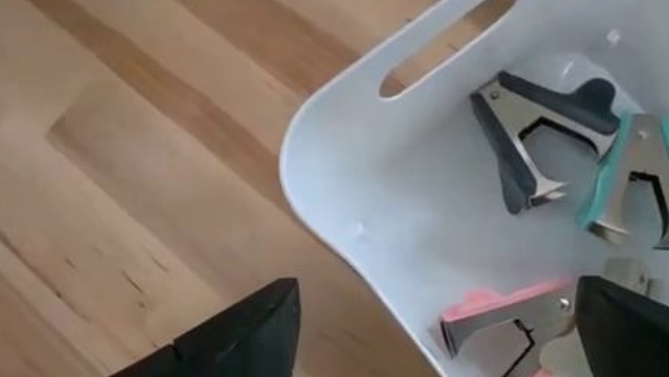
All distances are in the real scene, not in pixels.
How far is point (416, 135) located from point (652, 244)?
3.88 inches

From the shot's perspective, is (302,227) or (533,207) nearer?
(533,207)

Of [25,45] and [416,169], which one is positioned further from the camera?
[25,45]

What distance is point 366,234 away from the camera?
200 mm

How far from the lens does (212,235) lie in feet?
0.730

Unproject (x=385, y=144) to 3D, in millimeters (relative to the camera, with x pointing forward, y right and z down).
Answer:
(189, 20, -17)

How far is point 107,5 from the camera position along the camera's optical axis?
25.5cm

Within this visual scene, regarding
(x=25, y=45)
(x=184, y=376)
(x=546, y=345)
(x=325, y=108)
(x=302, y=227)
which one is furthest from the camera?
(x=25, y=45)

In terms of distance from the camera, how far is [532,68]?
197mm

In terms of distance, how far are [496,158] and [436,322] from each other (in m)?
0.071

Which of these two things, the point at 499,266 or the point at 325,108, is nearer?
the point at 325,108

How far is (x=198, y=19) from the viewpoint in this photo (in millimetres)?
244

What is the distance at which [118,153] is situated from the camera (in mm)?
239

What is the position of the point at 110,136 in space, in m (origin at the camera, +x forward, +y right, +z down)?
(0.241, -0.100, -0.023)

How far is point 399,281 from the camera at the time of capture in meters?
0.197

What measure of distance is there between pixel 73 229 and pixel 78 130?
0.150ft

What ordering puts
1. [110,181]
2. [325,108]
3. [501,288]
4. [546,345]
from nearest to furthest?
[325,108], [546,345], [501,288], [110,181]

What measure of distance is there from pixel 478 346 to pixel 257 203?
0.109 m

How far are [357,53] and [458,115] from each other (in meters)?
0.055

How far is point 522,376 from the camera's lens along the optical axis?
0.545 ft

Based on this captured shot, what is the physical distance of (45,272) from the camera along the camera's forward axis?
234mm

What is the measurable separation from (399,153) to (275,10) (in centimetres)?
9.2

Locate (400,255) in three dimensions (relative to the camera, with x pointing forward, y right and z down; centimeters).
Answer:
(20.0, 2.7, 2.7)
